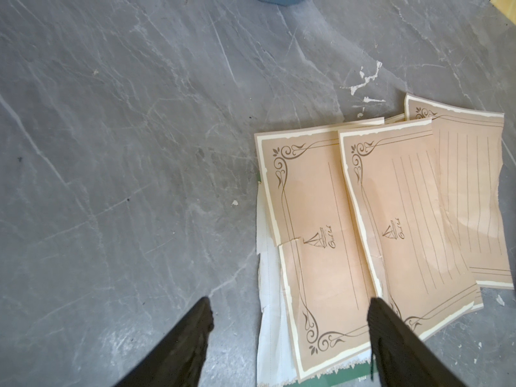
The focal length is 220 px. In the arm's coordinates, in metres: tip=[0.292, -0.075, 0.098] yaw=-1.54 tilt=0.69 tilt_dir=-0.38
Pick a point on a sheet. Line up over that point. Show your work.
Sheet: at (420, 269)
Where the gripper would land: (253, 269)
Error right in the picture ≈ 0.155 m
Error up in the picture ≈ -0.005 m
Picture right, in the arm's axes = (cos(yaw), sin(yaw)) = (cos(-1.54), sin(-1.54)) = (0.031, -1.000)
Picture up, in the arm's axes = (-sin(yaw), cos(yaw)) = (1.000, 0.031)
Move = error right × picture right + error up × picture up = 0.155 × (0.031, -1.000) + (-0.005) × (1.000, 0.031) = (0.000, -0.155) m
Target = tip + move = (0.292, -0.075) + (0.000, -0.155) = (0.292, -0.230) m
Distance to move = √(0.000² + (-0.155)²) = 0.155 m
Lined up to begin with (within 0.02 m)? 0.155 ≥ 0.02, so no
